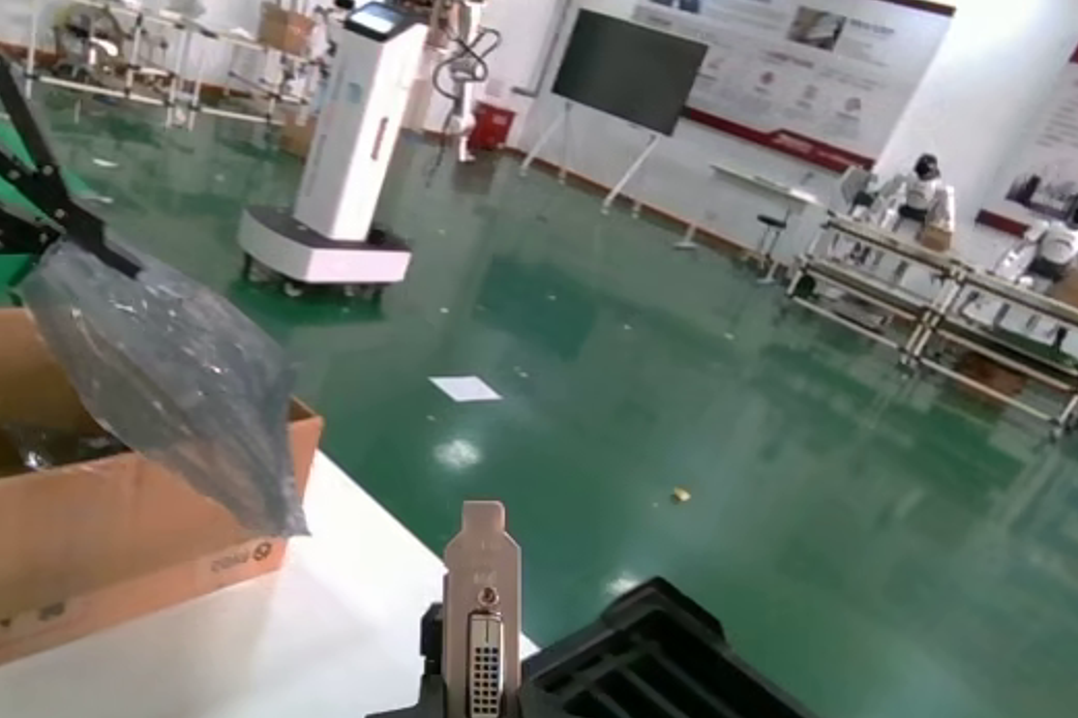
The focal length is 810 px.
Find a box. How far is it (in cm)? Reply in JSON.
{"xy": [286, 30], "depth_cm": 585.3}
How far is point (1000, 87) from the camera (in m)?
5.631
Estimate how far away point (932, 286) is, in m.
5.790
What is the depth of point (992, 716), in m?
2.283
